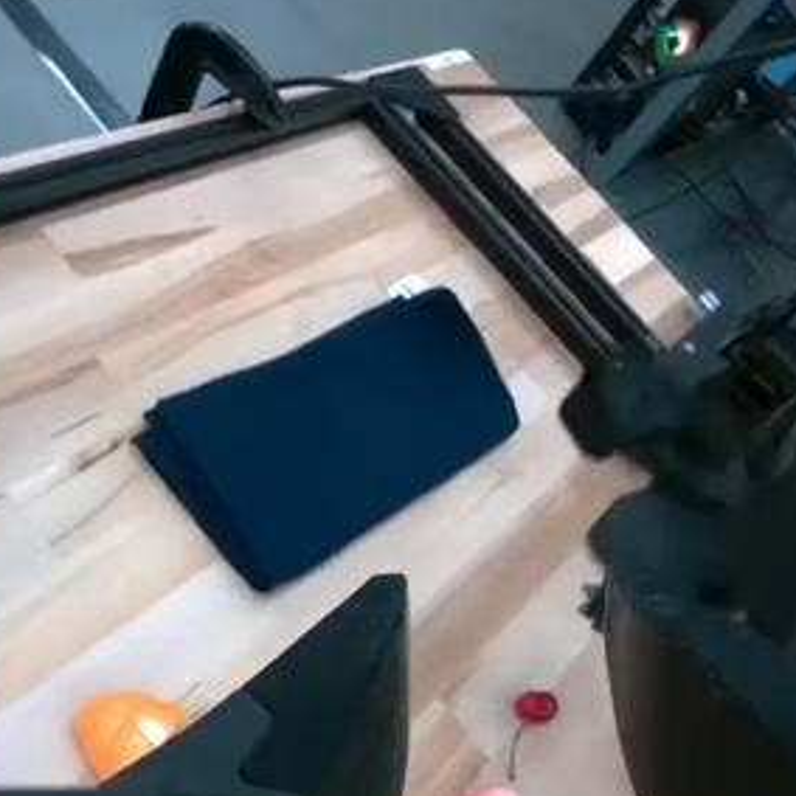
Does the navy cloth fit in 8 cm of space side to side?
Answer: Nope.
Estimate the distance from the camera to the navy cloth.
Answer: 53.0 cm.
